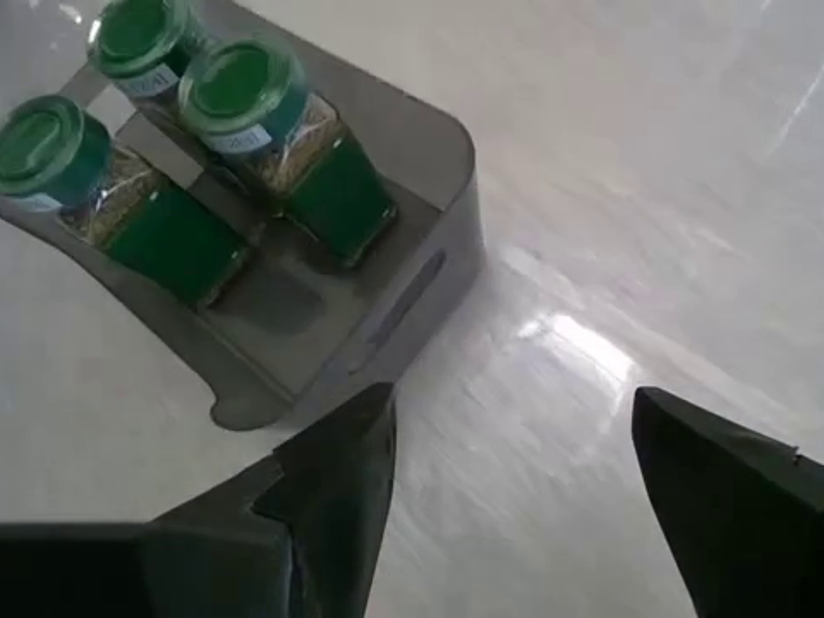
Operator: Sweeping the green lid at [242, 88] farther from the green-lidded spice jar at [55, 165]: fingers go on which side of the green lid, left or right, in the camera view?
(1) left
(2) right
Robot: (1) left
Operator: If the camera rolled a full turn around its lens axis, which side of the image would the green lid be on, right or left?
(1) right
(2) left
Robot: (2) left
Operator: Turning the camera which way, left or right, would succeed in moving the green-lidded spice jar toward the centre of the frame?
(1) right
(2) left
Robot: (2) left
